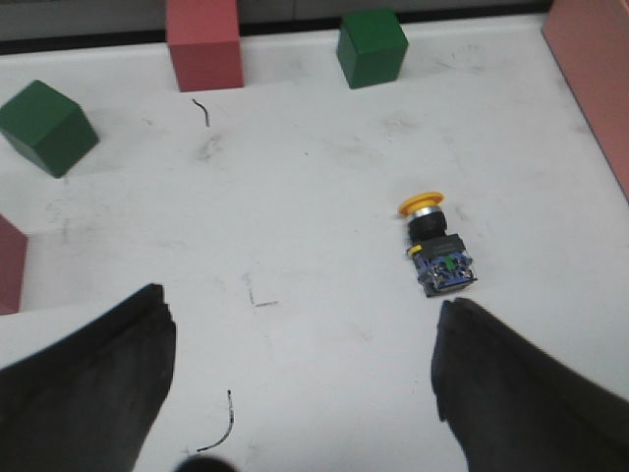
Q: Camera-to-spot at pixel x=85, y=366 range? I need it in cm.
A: 7.9 centimetres
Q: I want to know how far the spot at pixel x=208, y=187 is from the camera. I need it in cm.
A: 40.8 centimetres
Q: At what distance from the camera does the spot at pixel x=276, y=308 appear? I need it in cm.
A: 36.7 centimetres
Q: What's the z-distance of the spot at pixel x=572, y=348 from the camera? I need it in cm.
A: 36.7 centimetres
